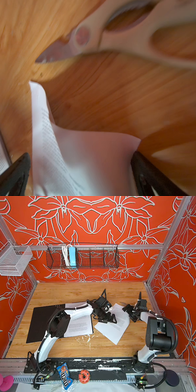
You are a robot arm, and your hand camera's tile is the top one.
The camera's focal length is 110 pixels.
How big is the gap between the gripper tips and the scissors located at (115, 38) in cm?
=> Approx. 9.5 cm
